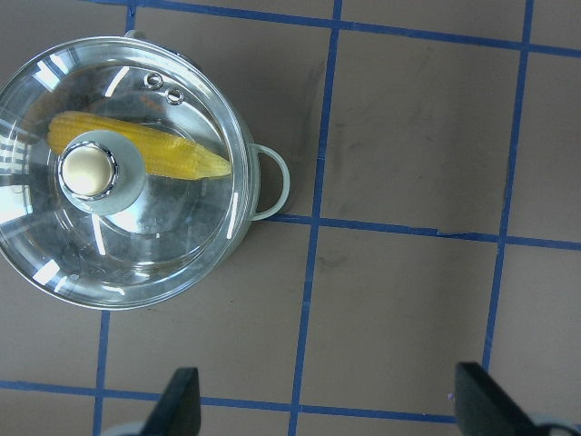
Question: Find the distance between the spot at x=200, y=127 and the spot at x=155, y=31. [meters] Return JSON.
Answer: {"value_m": 0.171}

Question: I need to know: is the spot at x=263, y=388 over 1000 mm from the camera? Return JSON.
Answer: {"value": false}

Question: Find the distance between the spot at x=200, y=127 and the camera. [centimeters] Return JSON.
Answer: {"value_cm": 41.9}

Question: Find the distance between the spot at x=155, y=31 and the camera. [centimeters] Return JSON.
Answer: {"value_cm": 50.1}

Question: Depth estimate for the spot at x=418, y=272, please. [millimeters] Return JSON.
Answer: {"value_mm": 531}

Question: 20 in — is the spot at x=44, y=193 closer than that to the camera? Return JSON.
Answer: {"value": true}

